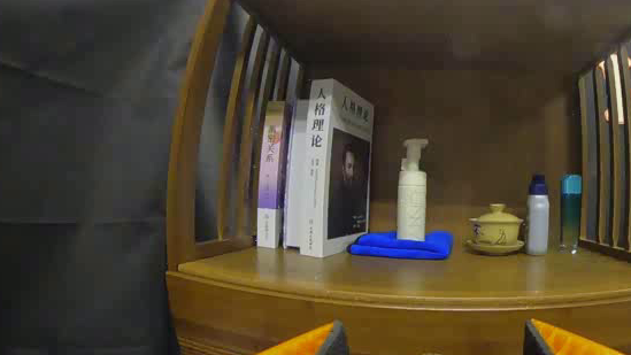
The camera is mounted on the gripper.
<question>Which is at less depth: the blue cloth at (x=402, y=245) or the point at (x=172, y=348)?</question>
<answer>blue cloth at (x=402, y=245)</answer>
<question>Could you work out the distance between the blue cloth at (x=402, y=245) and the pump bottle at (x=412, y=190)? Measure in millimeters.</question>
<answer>109</answer>
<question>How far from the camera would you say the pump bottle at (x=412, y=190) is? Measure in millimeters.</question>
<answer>543</answer>
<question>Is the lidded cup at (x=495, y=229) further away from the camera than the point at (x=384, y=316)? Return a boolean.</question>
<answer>true</answer>
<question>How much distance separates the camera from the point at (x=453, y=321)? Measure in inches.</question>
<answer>10.8</answer>
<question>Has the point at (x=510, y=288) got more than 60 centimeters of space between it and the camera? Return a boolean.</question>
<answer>false</answer>
